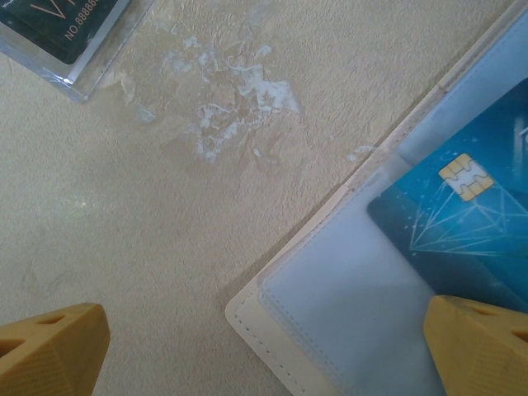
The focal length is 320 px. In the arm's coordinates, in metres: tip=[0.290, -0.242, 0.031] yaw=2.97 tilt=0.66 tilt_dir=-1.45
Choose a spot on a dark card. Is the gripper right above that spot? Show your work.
Dark card: pixel (58, 25)
Going straight down, the gripper lands at: (272, 305)
Error right in the picture ≈ -0.077 m
Error up in the picture ≈ 0.100 m
Picture right, in the arm's axes = (cos(yaw), sin(yaw)) = (cos(2.97), sin(2.97)) = (-0.985, 0.171)
Picture up, in the arm's axes = (-sin(yaw), cos(yaw)) = (-0.171, -0.985)
Move = error right × picture right + error up × picture up = -0.077 × (-0.985, 0.171) + 0.100 × (-0.171, -0.985) = (0.059, -0.112) m
New position = tip + move = (0.290, -0.242) + (0.059, -0.112) = (0.349, -0.354) m
Distance to move = √(0.059² + (-0.112)²) = 0.127 m
Lined up (within 0.02 m)? 0.127 ≥ 0.02, so no
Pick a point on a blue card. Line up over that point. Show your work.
Blue card: pixel (470, 214)
Going straight down, the gripper lands at: (272, 305)
Error right in the picture ≈ 0.057 m
Error up in the picture ≈ 0.028 m
Picture right, in the arm's axes = (cos(yaw), sin(yaw)) = (cos(2.97), sin(2.97)) = (-0.985, 0.171)
Picture up, in the arm's axes = (-sin(yaw), cos(yaw)) = (-0.171, -0.985)
Move = error right × picture right + error up × picture up = 0.057 × (-0.985, 0.171) + 0.028 × (-0.171, -0.985) = (-0.061, -0.018) m
New position = tip + move = (0.290, -0.242) + (-0.061, -0.018) = (0.229, -0.260) m
Distance to move = √((-0.061)² + (-0.018)²) = 0.064 m
Lined up to begin with (within 0.02 m)? 0.064 ≥ 0.02, so no
